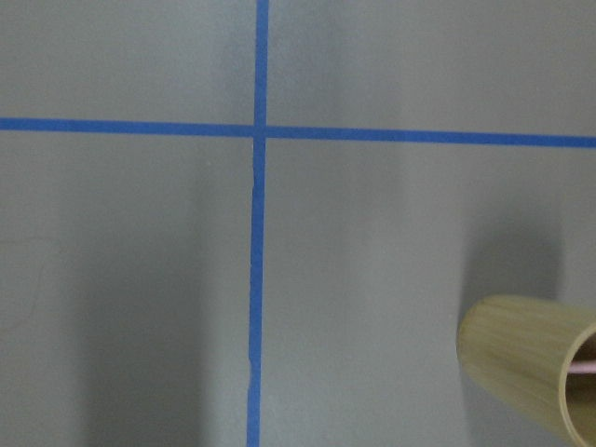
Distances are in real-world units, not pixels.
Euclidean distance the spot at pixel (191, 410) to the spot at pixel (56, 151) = 232 mm
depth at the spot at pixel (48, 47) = 348 mm
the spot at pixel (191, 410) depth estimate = 338 mm
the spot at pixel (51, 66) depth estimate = 348 mm
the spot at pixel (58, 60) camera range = 348 mm
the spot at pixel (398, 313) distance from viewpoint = 354 mm
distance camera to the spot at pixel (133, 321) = 340 mm
